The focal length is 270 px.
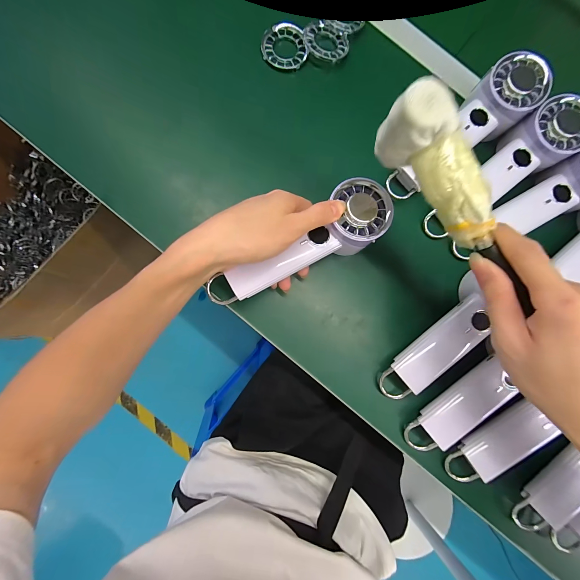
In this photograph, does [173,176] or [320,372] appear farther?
[173,176]

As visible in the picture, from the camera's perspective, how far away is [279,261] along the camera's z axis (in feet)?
0.879

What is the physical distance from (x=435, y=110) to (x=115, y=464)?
120.8cm

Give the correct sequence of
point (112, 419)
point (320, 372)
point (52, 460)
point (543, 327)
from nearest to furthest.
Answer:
1. point (543, 327)
2. point (52, 460)
3. point (320, 372)
4. point (112, 419)

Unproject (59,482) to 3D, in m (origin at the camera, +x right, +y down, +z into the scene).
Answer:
(-0.677, 0.567, 0.798)

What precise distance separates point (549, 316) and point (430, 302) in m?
0.142

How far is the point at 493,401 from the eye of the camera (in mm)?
272

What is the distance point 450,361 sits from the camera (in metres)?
0.279

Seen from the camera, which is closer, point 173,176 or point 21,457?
point 21,457

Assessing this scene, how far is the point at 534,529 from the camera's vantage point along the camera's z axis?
283 mm

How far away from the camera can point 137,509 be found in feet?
2.868

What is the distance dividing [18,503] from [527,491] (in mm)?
469

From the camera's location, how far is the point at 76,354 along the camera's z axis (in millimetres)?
207

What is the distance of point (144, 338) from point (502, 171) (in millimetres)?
412

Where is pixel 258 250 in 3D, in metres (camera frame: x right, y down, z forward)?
(-0.025, -0.032, 0.218)

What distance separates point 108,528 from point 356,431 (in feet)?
3.121

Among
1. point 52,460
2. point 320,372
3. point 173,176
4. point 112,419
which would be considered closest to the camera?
point 52,460

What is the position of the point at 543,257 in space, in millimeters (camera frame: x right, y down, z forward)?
(167, -21, 179)

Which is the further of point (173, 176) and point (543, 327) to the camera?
point (173, 176)

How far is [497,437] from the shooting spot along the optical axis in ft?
0.907

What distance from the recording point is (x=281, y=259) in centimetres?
26.8

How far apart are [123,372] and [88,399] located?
0.102 ft

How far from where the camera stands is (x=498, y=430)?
0.277 meters
